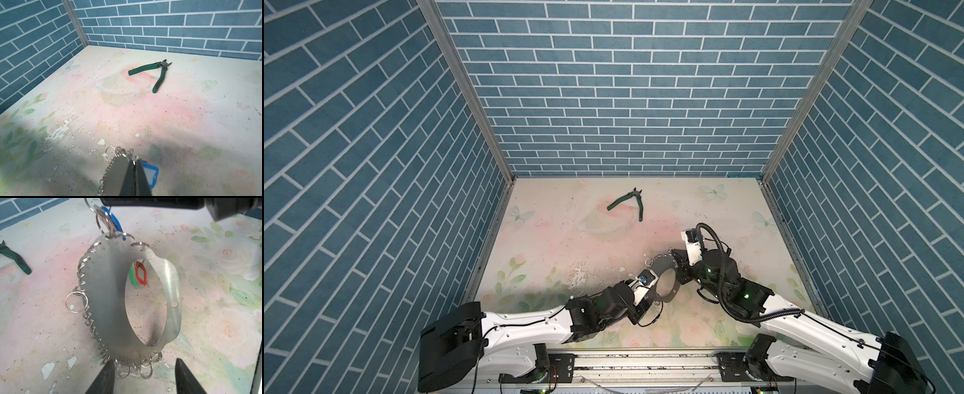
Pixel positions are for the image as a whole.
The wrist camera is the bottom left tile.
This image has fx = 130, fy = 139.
How much higher or lower than the tool line is the blue-tagged key located at (x=113, y=219), as seen by the wrist camera? Report lengths in cm.
Answer: Around 9.0 centimetres up, I think.
How far forward must the end effector still travel before its fingertips draw even with the blue-tagged key located at (x=113, y=219)? Report lengths in cm.
Answer: The blue-tagged key located at (x=113, y=219): 7.7 centimetres.
Where does the blue-tagged key located at (x=113, y=219) sit laterally compared with the fingertips? Report lengths in cm.
Answer: 2.7 centimetres left to line up with the blue-tagged key located at (x=113, y=219).
